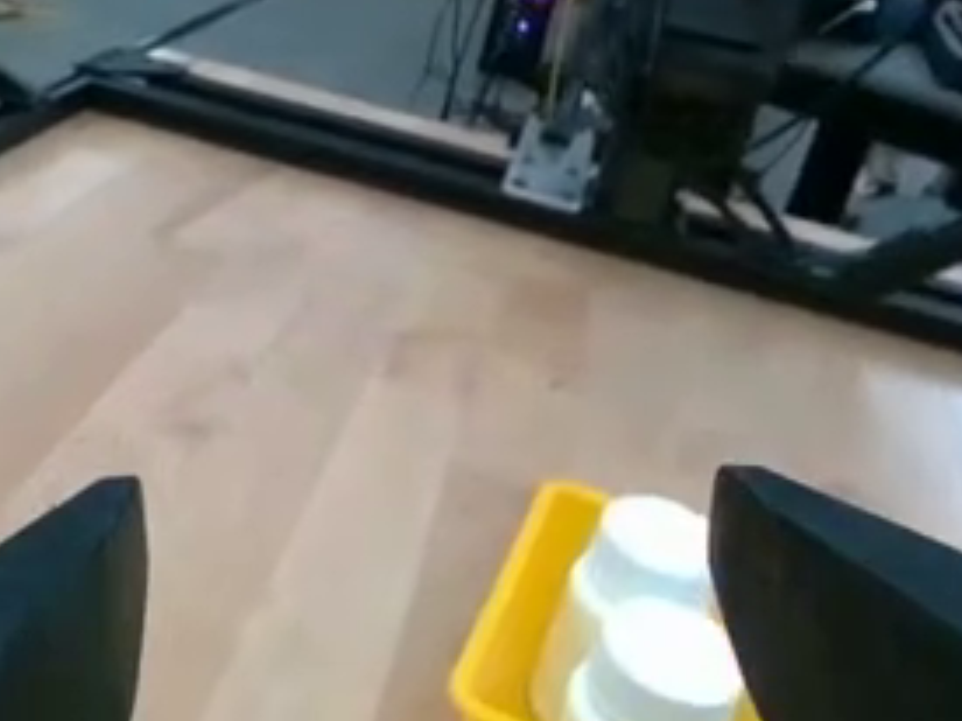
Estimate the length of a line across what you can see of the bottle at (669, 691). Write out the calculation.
True span ≈ 3.5 cm
Endpoints: (591, 655), (730, 719)
Span in pixels = √((730 − 591)² + (719 − 655)²) = 153 px
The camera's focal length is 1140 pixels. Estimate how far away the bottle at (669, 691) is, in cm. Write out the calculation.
Distance from the camera = focal length × true span ÷ span in pixels = 1140 × 3.5 ÷ 153 = 26.1 cm
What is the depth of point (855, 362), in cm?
62.9
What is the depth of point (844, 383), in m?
0.604
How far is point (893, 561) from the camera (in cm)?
8.1
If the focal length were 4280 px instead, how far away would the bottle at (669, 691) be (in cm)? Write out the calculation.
Distance from the camera = focal length × true span ÷ span in pixels = 4280 × 3.5 ÷ 153 = 97.9 cm
